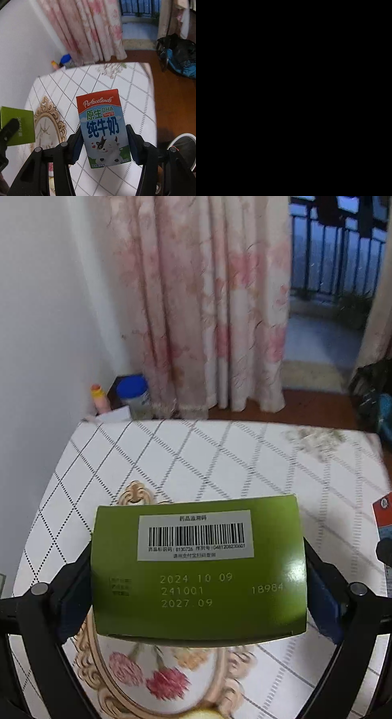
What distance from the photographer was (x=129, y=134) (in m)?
0.088

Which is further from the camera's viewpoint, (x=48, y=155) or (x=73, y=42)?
(x=73, y=42)

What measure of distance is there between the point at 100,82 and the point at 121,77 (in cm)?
7.1

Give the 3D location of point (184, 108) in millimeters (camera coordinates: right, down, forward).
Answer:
(735, 78, 535)

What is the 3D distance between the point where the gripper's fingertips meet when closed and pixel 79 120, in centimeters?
15.9

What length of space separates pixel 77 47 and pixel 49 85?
59.0 centimetres

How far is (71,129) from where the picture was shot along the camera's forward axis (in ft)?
0.858

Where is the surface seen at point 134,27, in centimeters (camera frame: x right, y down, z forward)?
(69.1, -142.7, 133.7)

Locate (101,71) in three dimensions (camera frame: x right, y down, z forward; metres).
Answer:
(0.011, -0.095, 0.330)

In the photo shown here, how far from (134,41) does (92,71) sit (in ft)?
3.692

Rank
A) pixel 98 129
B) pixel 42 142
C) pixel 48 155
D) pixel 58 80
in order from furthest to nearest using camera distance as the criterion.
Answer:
1. pixel 58 80
2. pixel 42 142
3. pixel 98 129
4. pixel 48 155

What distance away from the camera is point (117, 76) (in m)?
0.304

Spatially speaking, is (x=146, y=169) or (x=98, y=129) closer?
(x=146, y=169)

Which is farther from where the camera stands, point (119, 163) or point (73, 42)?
point (73, 42)

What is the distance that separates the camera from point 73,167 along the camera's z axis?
0.677ft

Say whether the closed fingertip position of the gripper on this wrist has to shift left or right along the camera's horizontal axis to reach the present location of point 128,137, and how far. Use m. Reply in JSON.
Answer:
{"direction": "right", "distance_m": 0.021}

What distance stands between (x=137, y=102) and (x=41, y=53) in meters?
0.997

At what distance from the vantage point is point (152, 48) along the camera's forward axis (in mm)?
925

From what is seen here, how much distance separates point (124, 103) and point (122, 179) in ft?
0.695

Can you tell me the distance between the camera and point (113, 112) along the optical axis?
0.093 meters

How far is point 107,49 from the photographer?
0.861 meters

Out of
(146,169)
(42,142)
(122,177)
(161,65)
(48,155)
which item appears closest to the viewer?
(146,169)

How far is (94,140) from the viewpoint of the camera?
88mm

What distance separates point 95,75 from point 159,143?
0.628m

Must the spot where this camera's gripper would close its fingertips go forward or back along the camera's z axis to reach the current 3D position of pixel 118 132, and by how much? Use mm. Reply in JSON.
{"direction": "back", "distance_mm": 39}

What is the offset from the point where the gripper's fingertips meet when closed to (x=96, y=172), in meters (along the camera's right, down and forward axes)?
(-0.019, 0.152, 0.061)

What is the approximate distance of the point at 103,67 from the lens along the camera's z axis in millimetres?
338
